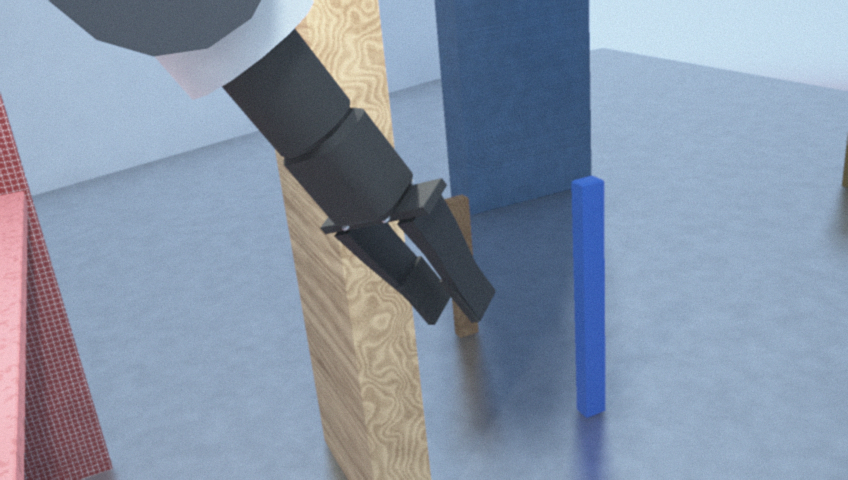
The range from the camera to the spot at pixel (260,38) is 37 cm.
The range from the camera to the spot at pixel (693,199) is 305 cm.
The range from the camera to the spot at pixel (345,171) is 41 cm.
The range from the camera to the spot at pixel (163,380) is 218 cm.
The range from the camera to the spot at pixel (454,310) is 222 cm.
